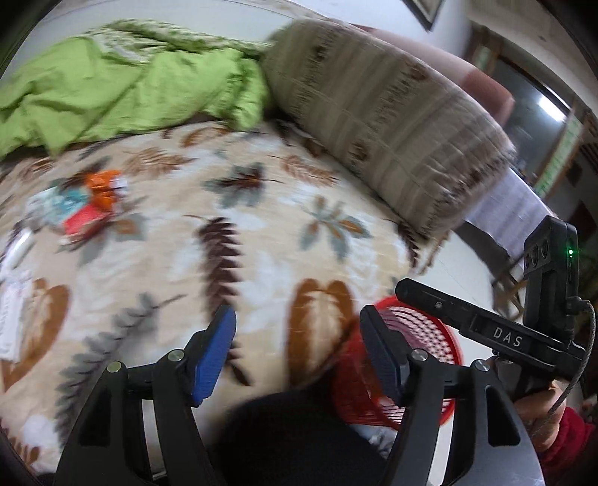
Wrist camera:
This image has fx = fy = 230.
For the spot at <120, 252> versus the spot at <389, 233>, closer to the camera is the spot at <120, 252>.
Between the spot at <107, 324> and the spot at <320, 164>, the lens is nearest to the spot at <107, 324>.
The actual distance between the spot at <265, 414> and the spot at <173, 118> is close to 0.683 m.
